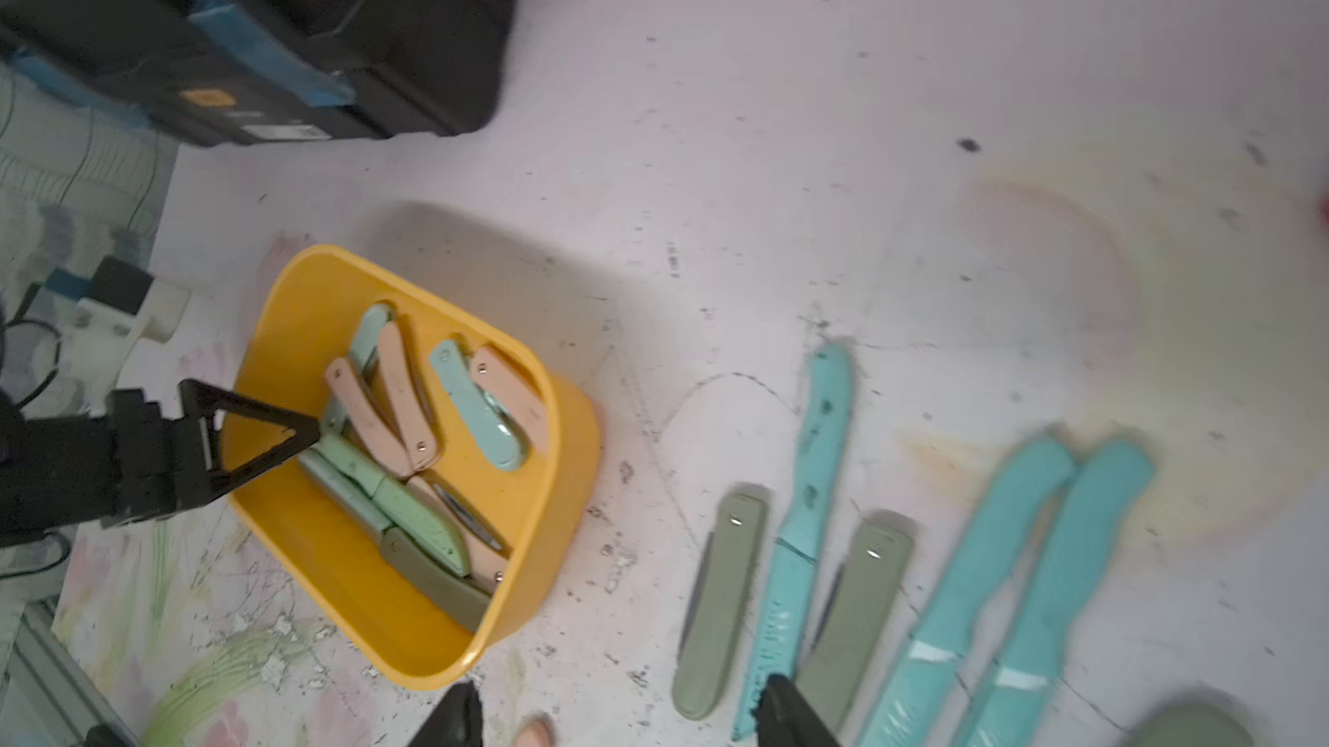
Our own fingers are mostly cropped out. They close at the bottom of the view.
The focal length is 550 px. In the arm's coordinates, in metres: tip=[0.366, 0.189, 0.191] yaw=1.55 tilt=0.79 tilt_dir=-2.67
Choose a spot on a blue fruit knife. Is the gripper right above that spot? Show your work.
Blue fruit knife: pixel (1008, 704)
Spot straight below the gripper: (776, 604)
Offset right in the picture ~ 0.082 m
Offset up in the picture ~ -0.028 m
Picture right, in the arm's axes = (cos(yaw), sin(yaw)) = (cos(1.55), sin(1.55)) = (0.021, 1.000)
Picture up, in the arm's axes = (-sin(yaw), cos(yaw)) = (-1.000, 0.021)
Move = offset right * picture right + offset up * picture up = 0.082 * (0.021, 1.000) + (-0.028) * (-1.000, 0.021) = (0.030, 0.081) m
Target = tip + move = (0.366, 0.189) + (0.030, 0.081) = (0.396, 0.270) m
Distance to move = sqrt(0.030**2 + 0.081**2) = 0.086 m
Lined up (within 0.02 m)? 0.086 >= 0.02, so no
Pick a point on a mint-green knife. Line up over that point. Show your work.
Mint-green knife: pixel (1041, 466)
Spot straight below the gripper: (776, 604)
Offset right in the picture ~ 0.100 m
Offset up in the picture ~ 0.053 m
Picture right, in the arm's axes = (cos(yaw), sin(yaw)) = (cos(1.55), sin(1.55)) = (0.021, 1.000)
Picture up, in the arm's axes = (-sin(yaw), cos(yaw)) = (-1.000, 0.021)
Move = offset right * picture right + offset up * picture up = 0.100 * (0.021, 1.000) + 0.053 * (-1.000, 0.021) = (-0.051, 0.101) m
Target = tip + move = (0.366, 0.189) + (-0.051, 0.101) = (0.315, 0.290) m
Distance to move = sqrt((-0.051)**2 + 0.101**2) = 0.113 m
Lined up before moving (within 0.02 m)? 0.113 >= 0.02, so no
